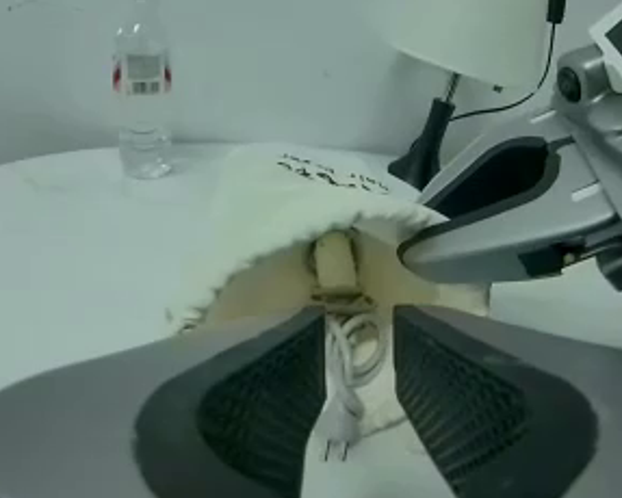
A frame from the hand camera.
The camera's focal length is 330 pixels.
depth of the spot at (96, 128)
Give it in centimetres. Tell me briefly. Roughly 40.5 centimeters from the viewpoint.
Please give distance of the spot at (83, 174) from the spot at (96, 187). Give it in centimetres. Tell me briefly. Roughly 3.5 centimeters in a straight line.
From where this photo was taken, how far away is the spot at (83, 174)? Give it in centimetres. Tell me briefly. It's roughly 35.8 centimeters from the lens.
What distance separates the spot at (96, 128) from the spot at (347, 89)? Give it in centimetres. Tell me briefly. Best guess: 37.3 centimeters.
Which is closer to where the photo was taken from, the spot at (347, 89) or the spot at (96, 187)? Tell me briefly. I'd say the spot at (96, 187).
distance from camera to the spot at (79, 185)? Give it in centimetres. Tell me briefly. The depth is 34.3 centimeters.
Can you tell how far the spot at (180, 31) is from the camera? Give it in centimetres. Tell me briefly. Roughly 34.8 centimeters.
